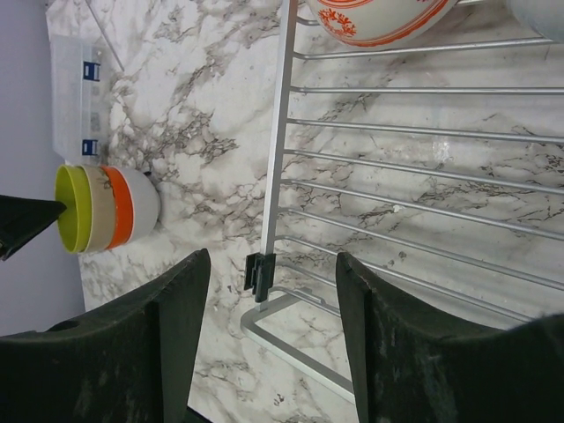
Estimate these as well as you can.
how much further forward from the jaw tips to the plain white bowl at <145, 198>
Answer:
~231 mm
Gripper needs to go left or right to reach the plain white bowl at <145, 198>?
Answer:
left
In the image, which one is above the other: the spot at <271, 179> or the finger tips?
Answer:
the spot at <271, 179>
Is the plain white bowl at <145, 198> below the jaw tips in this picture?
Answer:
no
